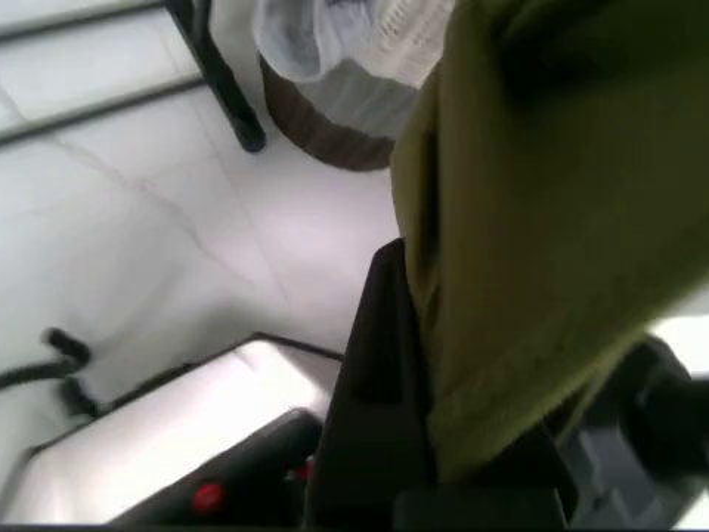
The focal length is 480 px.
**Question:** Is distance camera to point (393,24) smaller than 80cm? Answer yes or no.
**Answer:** yes

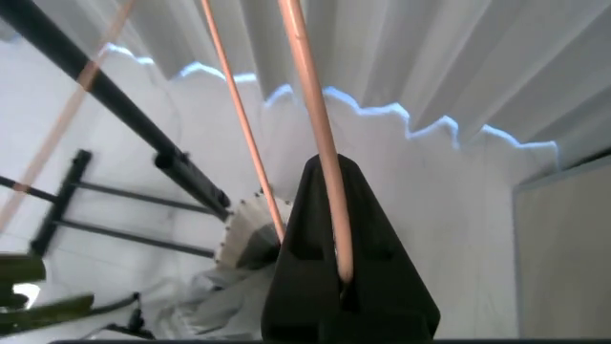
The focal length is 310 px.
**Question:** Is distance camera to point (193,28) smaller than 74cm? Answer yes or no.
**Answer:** no

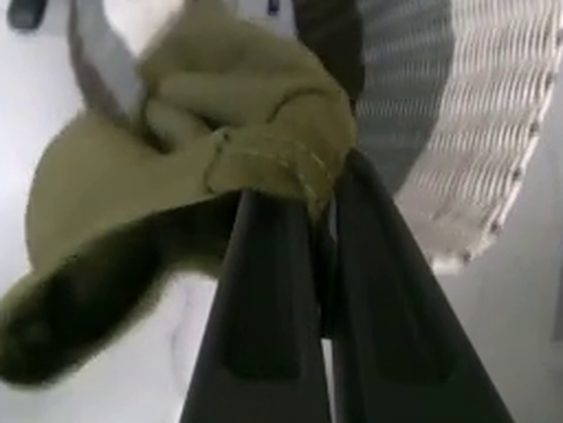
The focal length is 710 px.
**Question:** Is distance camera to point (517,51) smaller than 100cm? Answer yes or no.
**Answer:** yes

